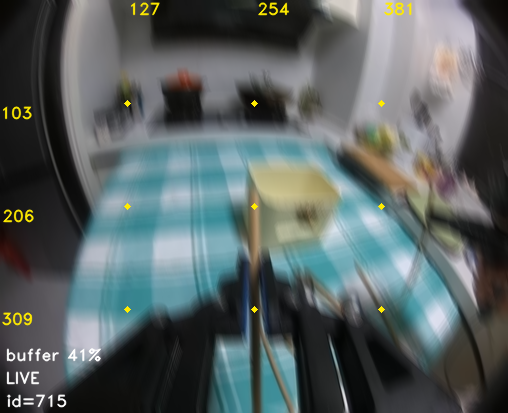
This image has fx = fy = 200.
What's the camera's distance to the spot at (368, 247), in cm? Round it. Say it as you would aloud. forty-one centimetres
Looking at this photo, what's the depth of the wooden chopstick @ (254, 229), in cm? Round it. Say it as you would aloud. fourteen centimetres
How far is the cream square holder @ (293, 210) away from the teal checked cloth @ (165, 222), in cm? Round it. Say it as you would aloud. twenty-seven centimetres
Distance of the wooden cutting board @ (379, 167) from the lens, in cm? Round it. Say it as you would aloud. sixty-two centimetres
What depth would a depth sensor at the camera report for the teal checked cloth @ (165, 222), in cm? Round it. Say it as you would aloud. thirty-nine centimetres
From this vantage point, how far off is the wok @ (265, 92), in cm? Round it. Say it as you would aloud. seventy-seven centimetres
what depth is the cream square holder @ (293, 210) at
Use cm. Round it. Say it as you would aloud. thirty-one centimetres
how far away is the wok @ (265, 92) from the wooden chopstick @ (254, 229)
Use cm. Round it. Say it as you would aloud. eighty-four centimetres
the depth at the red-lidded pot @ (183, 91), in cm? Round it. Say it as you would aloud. seventy-two centimetres
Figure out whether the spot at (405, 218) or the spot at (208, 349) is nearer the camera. the spot at (208, 349)
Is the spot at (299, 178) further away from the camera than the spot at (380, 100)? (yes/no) no
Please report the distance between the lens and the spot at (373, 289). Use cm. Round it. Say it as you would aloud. thirty-two centimetres
